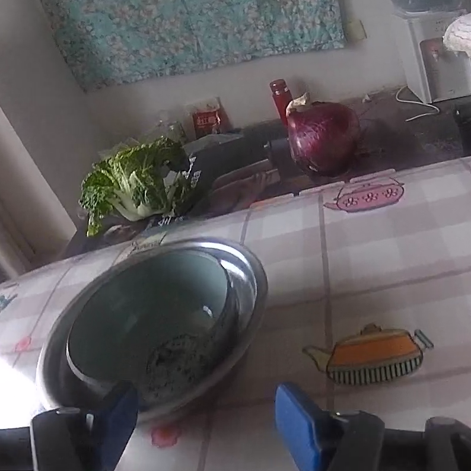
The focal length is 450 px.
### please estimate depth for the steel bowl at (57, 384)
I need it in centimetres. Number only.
27.5

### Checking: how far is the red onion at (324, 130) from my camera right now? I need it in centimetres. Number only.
47.4

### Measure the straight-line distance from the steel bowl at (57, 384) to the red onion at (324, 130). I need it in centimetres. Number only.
39.0

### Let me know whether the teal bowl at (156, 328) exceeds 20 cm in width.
no

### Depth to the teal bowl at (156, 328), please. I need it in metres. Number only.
0.314

